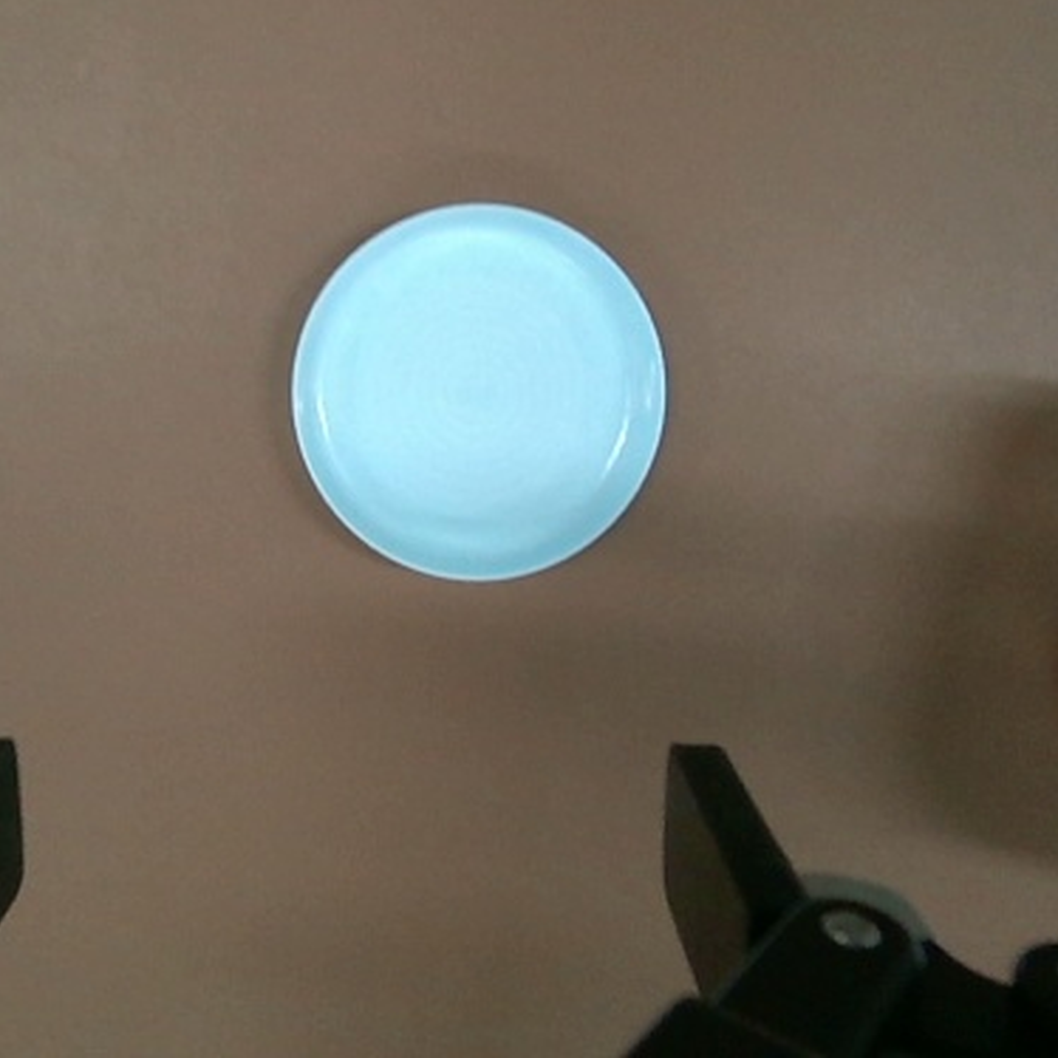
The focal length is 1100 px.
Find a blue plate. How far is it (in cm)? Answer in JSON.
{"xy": [479, 371], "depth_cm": 55.6}
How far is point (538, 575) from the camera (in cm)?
57.0
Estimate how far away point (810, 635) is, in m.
0.583
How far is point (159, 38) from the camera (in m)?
0.545
